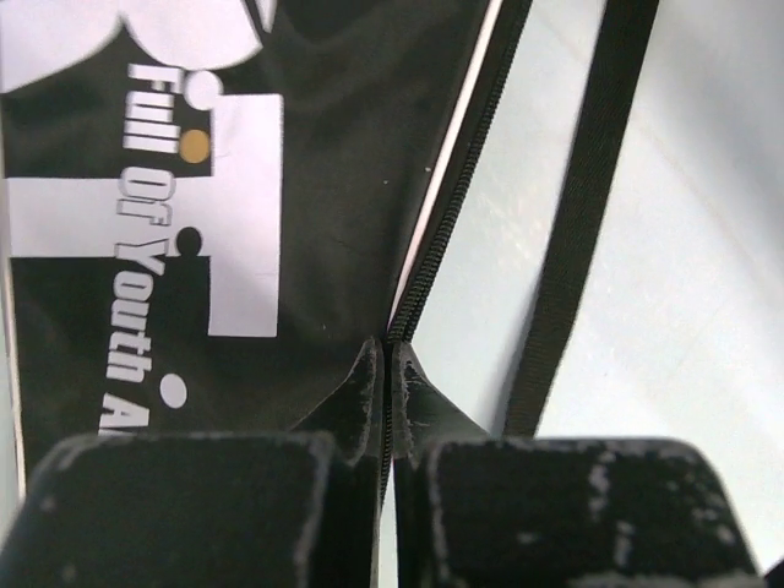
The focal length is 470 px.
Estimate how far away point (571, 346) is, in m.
0.20
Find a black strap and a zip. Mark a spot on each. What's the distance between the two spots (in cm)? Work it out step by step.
Black strap: pixel (627, 23), depth ≈ 18.5 cm
Zip: pixel (505, 37), depth ≈ 17.6 cm
Offset across the image ≈ 5.2 cm
Depth offset = 18.5 - 17.6 = 0.9 cm
Straight-line distance = sqrt(offset across the image^2 + depth offset^2) = sqrt(5.2^2 + 0.9^2) = 5.3 cm
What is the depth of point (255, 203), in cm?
17.6
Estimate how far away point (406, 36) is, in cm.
17.2
